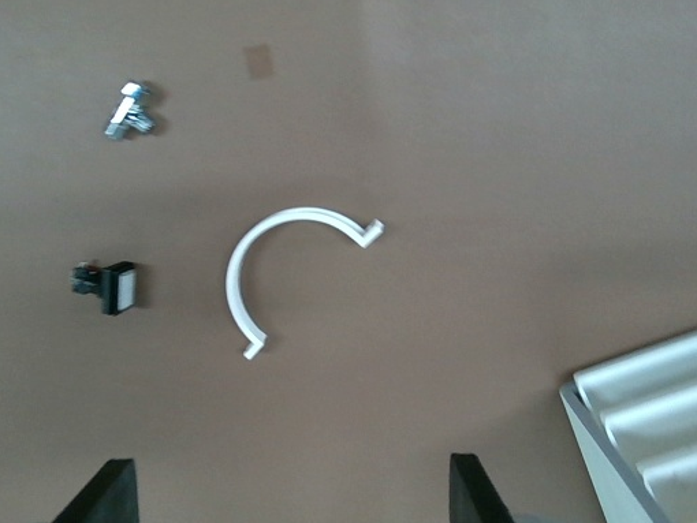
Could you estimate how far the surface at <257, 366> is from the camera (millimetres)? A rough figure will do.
577 mm
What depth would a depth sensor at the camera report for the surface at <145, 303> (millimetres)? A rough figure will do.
558 mm
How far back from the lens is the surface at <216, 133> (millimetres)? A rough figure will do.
509 mm
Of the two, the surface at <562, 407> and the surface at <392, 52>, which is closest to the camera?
the surface at <392, 52>
